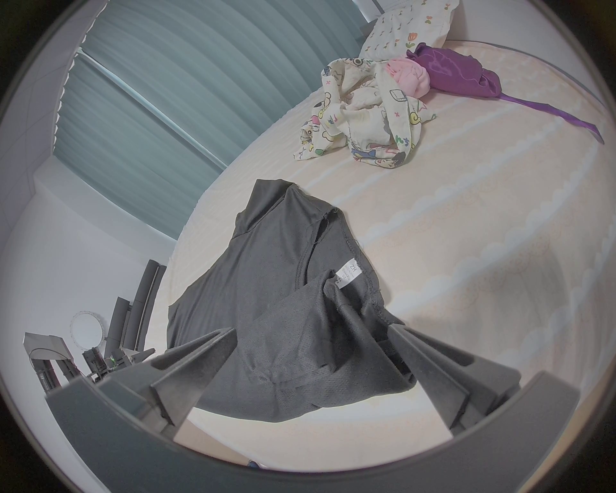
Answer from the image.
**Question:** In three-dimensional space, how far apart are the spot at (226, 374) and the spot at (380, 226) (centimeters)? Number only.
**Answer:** 27.6

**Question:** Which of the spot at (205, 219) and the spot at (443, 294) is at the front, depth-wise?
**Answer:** spot at (443, 294)

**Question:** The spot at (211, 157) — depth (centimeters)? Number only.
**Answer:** 137.8

